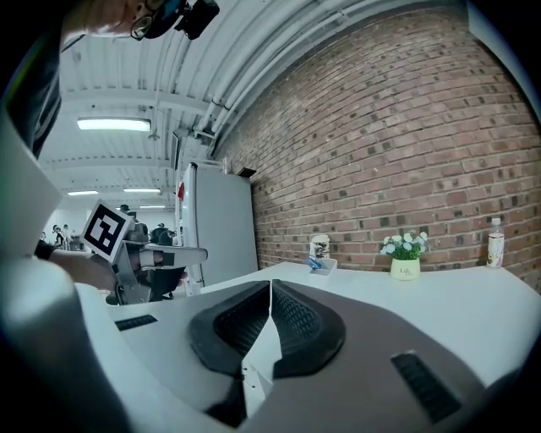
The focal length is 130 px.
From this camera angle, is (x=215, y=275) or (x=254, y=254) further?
(x=254, y=254)

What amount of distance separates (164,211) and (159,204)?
0.309 m

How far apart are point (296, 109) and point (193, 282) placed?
1.567 metres

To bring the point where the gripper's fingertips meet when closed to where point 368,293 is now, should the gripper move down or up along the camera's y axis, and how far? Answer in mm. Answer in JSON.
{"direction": "down", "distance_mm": 212}

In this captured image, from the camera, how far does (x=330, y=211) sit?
67.2 cm

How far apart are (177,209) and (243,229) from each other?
2.439ft

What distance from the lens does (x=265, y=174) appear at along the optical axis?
3.587 feet

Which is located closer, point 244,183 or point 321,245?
point 321,245

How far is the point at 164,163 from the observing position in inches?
93.46

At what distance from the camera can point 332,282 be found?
481 mm

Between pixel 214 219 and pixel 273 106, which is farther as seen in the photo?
pixel 273 106

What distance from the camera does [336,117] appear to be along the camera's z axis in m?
0.600

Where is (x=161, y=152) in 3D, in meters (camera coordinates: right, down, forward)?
(-2.409, -1.377, 2.111)

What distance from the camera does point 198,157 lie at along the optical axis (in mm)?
2172

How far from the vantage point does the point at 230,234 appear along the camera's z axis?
3.136ft

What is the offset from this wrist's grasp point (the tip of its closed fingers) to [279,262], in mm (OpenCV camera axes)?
(66, 320, 868)

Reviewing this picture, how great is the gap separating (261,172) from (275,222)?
1.574ft

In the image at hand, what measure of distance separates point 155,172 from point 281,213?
4016 millimetres

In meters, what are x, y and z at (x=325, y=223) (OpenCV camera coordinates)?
(0.304, 0.047, 0.699)

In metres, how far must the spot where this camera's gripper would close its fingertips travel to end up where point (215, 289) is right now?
0.560

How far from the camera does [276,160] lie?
978 millimetres

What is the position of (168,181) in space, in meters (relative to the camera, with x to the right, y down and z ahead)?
(-3.297, -1.089, 3.355)

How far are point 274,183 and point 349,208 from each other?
59.9cm

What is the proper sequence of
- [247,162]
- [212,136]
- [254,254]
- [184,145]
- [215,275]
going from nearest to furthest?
[215,275] → [254,254] → [247,162] → [212,136] → [184,145]

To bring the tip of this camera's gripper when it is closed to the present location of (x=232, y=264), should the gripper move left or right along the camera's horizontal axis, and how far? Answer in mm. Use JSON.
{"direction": "left", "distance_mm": 296}

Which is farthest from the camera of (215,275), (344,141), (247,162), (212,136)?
(212,136)

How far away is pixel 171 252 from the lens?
16.0 cm
